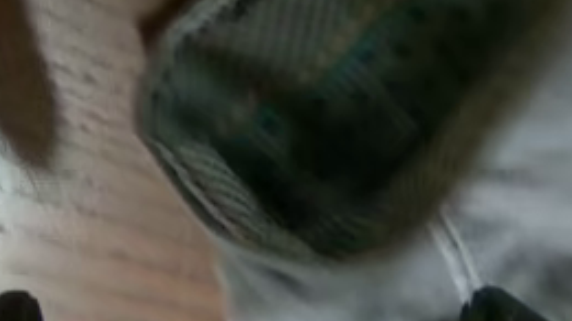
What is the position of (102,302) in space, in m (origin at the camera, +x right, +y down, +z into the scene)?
(-0.033, 0.025, 0.131)

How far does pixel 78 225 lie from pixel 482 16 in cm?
7.5

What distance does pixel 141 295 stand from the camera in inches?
5.26

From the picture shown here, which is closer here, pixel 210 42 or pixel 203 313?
pixel 210 42

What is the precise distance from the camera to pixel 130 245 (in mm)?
125

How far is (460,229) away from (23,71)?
86 mm

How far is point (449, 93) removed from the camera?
12.5cm

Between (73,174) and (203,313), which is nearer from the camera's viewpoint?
(73,174)

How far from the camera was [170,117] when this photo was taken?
0.109 m

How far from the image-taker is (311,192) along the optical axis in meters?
0.126

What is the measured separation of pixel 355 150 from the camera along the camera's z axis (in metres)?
0.125

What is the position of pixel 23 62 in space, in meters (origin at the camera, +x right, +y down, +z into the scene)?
(-0.036, -0.014, 0.096)

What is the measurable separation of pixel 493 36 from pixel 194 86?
52 mm

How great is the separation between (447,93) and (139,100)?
0.053 metres

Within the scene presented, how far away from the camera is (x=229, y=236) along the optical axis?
0.119 metres

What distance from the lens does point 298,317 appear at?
0.452 feet

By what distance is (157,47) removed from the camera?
4.02 inches

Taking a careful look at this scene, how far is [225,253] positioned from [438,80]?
1.85 inches

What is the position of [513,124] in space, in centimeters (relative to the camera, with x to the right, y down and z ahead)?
(4.1, -0.7, 13.0)

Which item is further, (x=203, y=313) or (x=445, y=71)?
(x=203, y=313)

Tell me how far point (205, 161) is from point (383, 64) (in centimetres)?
3.3
